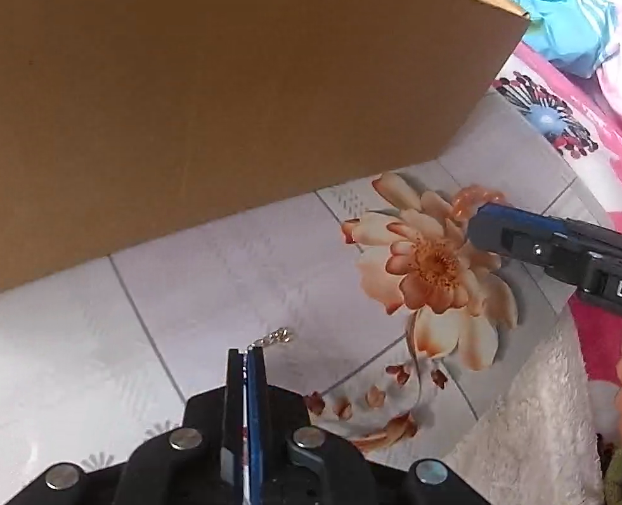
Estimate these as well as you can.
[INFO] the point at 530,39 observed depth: 50 centimetres.
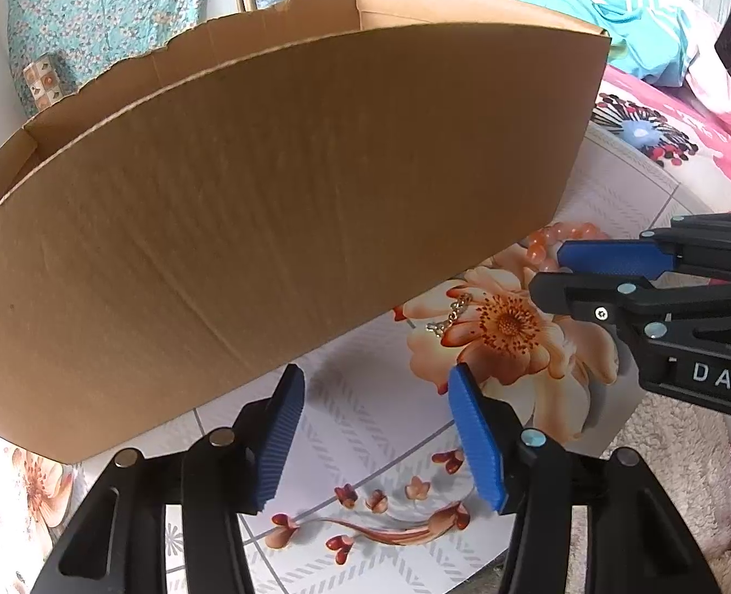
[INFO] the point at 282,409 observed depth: 9 centimetres.
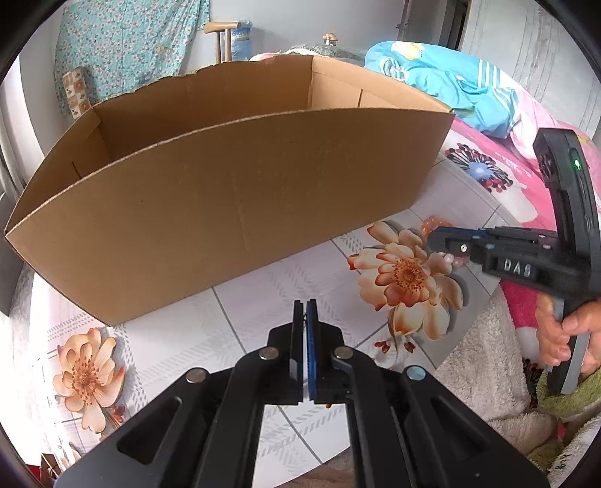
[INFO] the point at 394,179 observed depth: 15 centimetres.
